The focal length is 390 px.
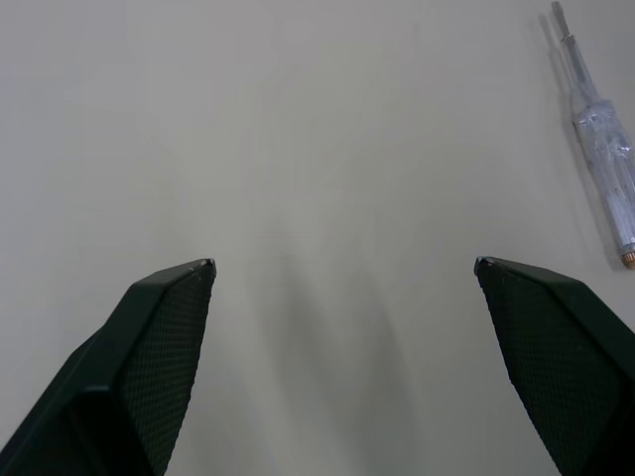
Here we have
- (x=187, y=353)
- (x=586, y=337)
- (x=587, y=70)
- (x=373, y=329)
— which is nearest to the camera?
(x=586, y=337)

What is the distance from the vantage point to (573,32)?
0.181 meters

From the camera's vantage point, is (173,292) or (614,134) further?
(614,134)

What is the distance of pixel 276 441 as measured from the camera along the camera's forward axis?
12.7 cm

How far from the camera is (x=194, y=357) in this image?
8.7cm

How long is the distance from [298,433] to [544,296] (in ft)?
0.305

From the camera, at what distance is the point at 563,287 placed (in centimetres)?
7.1

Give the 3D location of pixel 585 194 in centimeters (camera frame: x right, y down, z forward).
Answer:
(11.0, -1.8, 15.4)

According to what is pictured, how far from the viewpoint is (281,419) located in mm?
131

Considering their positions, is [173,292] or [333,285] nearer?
[173,292]

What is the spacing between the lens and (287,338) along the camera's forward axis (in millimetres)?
143

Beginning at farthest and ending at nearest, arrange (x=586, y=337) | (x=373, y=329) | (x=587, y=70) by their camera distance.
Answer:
(x=587, y=70) > (x=373, y=329) > (x=586, y=337)

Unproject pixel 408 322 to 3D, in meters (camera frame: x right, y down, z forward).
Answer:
(0.034, 0.030, 0.140)

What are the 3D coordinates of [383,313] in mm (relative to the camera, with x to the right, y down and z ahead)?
(25, 27, 143)

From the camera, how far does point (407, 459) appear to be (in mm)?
122

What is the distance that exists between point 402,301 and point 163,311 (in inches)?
3.78

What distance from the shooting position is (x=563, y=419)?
0.067 metres

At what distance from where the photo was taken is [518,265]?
0.296 ft

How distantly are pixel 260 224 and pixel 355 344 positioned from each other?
61 millimetres

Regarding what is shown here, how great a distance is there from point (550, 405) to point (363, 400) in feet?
0.235

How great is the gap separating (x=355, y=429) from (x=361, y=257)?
0.061 meters

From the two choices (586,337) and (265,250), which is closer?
(586,337)

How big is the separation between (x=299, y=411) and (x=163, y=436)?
0.071m
